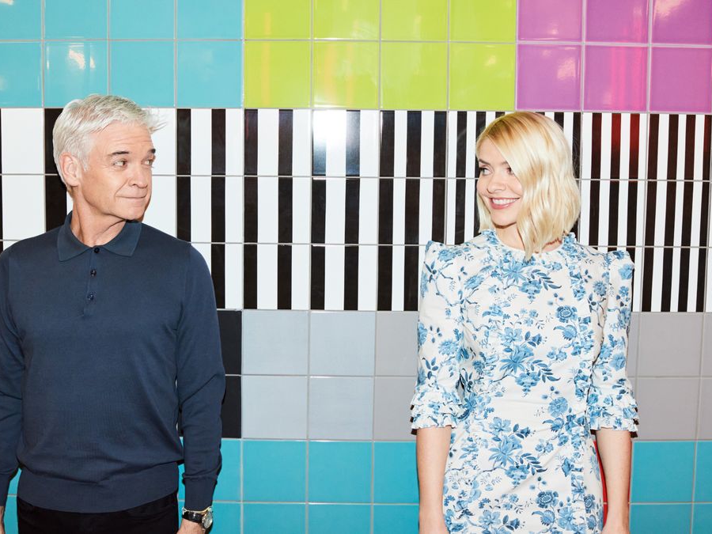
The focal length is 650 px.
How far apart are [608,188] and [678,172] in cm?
25

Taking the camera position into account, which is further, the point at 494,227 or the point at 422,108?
the point at 422,108

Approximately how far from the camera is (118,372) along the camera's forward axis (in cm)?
153

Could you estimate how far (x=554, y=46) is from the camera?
7.21 ft

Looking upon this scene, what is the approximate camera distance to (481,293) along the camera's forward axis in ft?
5.00

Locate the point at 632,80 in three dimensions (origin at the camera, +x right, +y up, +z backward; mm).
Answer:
(927, 627, -2236)

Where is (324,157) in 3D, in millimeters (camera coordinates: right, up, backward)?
(-105, 367, -2164)

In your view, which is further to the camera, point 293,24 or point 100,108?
point 293,24

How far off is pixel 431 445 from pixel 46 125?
1.63m

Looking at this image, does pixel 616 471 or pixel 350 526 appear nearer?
pixel 616 471

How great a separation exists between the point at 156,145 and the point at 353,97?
68 centimetres

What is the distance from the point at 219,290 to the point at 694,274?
5.35 feet

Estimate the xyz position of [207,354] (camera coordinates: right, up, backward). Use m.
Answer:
(-0.38, -0.22, -1.63)

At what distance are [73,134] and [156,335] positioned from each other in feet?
1.80

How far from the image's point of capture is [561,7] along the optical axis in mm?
2196

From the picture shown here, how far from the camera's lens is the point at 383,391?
2220mm

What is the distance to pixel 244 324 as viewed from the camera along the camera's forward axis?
2.18 metres

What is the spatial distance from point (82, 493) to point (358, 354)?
3.23 feet

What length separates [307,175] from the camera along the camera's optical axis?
2.16 meters

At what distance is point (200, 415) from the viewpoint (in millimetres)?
1626

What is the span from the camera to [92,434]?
153 centimetres
